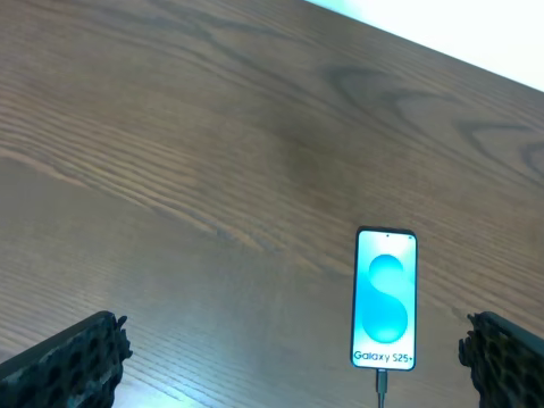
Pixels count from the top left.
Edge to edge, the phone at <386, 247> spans 7.5 cm.
